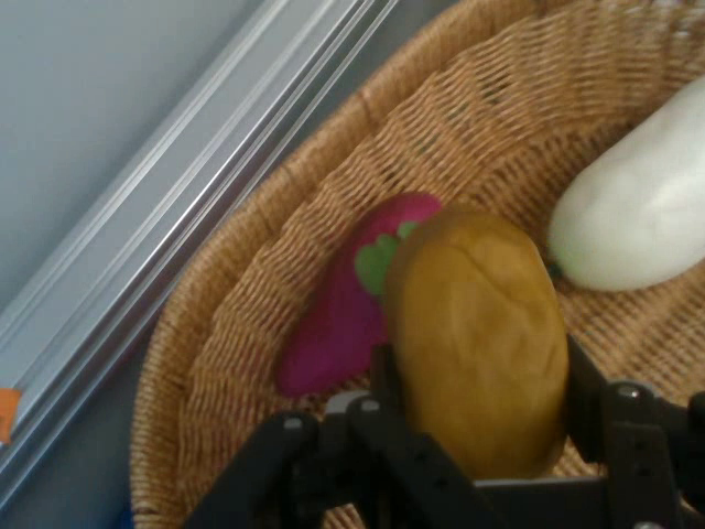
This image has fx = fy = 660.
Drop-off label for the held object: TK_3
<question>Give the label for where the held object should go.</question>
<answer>TK_3</answer>
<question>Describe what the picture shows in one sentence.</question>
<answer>A black gripper holds a yellow-brown, potato-like object over a wicker basket that also contains a purple-pink item with a green patch and a smooth white item.</answer>
<question>From the viewpoint of this shot, is the yellow-brown potato near x=476, y=335 under 40 cm away? (Y/N)</question>
<answer>Y.</answer>
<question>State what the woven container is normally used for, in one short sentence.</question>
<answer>It is normally used for holding or carrying items.</answer>
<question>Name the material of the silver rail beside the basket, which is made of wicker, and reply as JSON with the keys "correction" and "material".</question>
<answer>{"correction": "The silver rail is not made of wicker; it looks like metal.", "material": "metal"}</answer>
